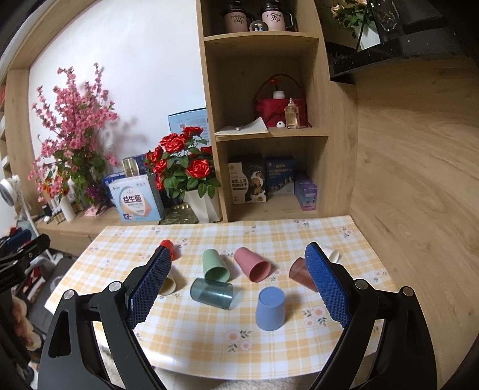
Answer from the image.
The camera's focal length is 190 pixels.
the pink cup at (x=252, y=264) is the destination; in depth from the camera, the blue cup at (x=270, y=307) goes farther
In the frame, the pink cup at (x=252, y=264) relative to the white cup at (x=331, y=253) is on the left.
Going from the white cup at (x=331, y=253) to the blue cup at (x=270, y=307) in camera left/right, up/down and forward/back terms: 20.5 cm left, 5.3 cm down and 15.6 cm back.
